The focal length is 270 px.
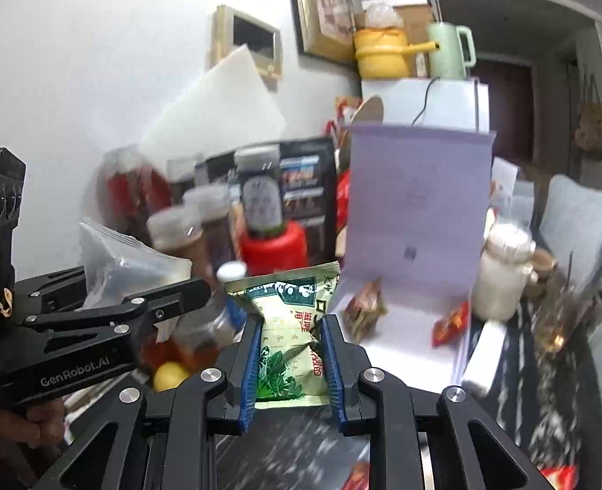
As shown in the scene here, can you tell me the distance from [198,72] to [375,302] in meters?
0.52

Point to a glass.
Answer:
(558, 316)

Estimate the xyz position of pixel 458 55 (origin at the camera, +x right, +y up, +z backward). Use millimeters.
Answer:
(601, 716, -724)

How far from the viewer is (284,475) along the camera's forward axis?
0.21 m

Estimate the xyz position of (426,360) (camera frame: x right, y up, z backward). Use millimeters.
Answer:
(176, -158, -328)

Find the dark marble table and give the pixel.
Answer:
[538, 409]

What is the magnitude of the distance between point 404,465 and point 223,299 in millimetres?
301

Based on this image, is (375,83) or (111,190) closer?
(111,190)

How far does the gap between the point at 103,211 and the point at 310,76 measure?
742 millimetres

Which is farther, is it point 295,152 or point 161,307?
point 295,152

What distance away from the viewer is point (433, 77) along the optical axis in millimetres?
819

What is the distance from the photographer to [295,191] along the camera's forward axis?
443 mm

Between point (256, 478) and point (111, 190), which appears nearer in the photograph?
point (256, 478)

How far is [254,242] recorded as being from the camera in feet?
1.19

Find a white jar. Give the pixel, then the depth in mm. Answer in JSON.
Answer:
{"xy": [502, 276], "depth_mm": 322}

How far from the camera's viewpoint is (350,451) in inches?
9.09

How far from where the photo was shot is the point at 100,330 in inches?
3.03

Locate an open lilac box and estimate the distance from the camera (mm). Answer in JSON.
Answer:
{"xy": [405, 338], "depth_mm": 373}

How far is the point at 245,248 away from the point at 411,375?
28.1cm

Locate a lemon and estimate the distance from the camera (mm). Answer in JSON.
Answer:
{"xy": [168, 375], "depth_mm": 280}

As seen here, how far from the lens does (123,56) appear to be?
0.972ft

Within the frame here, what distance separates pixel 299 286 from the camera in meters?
0.13
